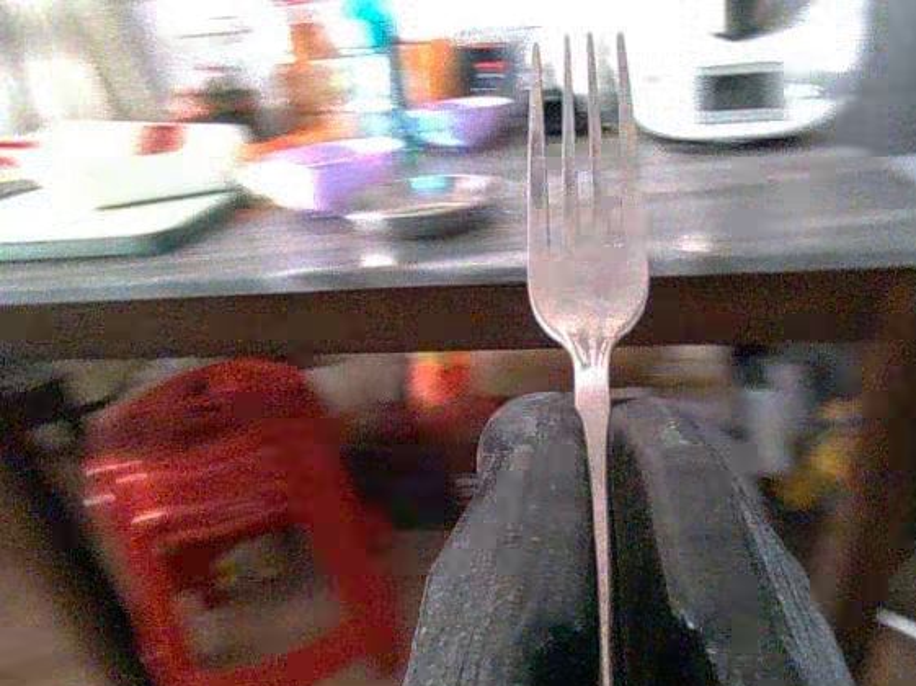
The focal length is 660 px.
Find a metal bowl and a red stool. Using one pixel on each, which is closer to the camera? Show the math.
Metal bowl: at (469, 195), depth ≈ 67.2 cm
Red stool: at (222, 458), depth ≈ 85.1 cm
Depths: 67.2 < 85.1
Closer: metal bowl
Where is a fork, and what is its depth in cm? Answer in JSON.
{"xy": [590, 270], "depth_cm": 12.0}
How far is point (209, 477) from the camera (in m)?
0.846
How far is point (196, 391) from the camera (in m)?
0.951
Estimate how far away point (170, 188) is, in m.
0.779
